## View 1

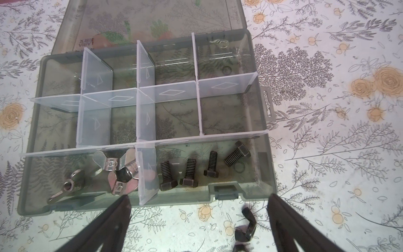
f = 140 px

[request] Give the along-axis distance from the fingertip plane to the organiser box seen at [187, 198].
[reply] The organiser box seen at [187, 198] is 4.5 cm ahead.
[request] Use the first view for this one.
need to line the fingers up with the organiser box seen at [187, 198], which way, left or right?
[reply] Left, as far as I can tell.
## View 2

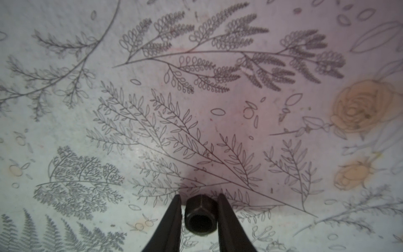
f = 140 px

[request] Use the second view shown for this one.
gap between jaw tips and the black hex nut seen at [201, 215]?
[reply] The gap is 0.7 cm.
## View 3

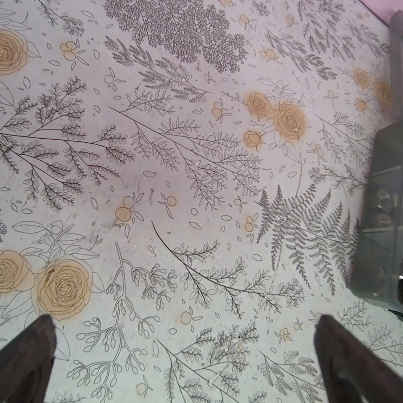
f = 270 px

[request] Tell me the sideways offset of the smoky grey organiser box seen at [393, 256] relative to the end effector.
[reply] My estimate is 18.9 cm to the right.
